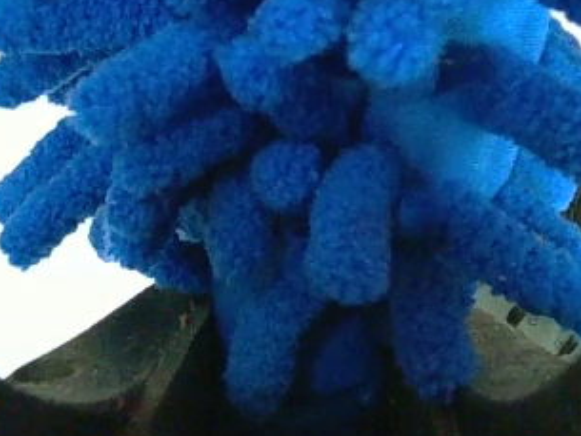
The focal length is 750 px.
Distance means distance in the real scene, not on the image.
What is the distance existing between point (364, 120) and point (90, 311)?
24.9cm

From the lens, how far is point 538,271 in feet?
0.26

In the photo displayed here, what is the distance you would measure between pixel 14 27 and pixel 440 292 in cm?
6.0

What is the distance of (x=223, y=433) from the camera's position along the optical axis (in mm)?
101

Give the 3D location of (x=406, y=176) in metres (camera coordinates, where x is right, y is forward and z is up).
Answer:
(0.013, 0.082, 0.005)

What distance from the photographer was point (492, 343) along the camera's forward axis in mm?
85

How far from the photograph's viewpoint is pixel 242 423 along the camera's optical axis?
97 mm

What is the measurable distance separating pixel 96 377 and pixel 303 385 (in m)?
0.03

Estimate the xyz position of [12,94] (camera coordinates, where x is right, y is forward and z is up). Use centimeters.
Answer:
(-3.9, 10.6, 1.8)

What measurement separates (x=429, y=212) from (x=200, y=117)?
0.03 meters

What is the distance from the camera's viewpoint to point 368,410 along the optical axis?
9.8cm

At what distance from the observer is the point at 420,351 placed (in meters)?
0.08

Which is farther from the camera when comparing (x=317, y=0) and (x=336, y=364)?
(x=336, y=364)

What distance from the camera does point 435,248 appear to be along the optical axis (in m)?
0.08

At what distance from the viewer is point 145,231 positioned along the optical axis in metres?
0.09

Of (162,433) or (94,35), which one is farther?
(94,35)

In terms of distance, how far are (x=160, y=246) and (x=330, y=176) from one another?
2.6cm

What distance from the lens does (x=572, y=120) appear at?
0.234 feet

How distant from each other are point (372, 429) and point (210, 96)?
1.89 inches

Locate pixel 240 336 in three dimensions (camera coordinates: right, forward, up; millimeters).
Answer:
(-6, 92, -14)
